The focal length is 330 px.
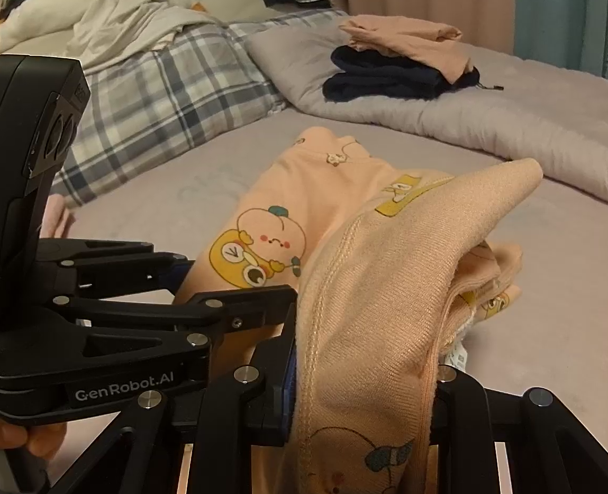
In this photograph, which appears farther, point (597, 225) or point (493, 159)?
point (493, 159)

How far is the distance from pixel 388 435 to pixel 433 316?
1.22 inches

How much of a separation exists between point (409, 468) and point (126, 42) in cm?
87.3

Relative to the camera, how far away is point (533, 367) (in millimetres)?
204

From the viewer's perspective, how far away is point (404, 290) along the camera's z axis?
76mm

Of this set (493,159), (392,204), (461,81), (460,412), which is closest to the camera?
(460,412)

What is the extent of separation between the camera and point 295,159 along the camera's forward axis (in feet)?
0.63

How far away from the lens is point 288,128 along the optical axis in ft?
2.21

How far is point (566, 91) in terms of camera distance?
55.5 centimetres

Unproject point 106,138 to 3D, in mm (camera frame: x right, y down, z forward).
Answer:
(-409, -208, 544)

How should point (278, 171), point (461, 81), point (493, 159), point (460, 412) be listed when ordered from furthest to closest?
point (461, 81), point (493, 159), point (278, 171), point (460, 412)

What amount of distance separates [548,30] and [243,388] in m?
1.29

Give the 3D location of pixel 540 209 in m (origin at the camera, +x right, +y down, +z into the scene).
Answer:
(0.319, -0.048, 0.353)

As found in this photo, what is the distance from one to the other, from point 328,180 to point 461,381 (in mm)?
136

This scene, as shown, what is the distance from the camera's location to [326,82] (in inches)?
25.34

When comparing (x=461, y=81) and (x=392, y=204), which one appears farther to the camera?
(x=461, y=81)

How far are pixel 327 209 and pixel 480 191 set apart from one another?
96 mm

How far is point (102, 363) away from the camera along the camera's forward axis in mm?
71

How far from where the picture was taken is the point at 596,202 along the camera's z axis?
0.33 meters

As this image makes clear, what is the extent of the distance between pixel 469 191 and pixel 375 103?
1.926 feet

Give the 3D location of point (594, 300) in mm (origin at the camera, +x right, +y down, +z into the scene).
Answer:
(295, 63, 230)

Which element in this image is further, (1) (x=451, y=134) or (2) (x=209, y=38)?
(2) (x=209, y=38)

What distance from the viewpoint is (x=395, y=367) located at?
0.224 feet
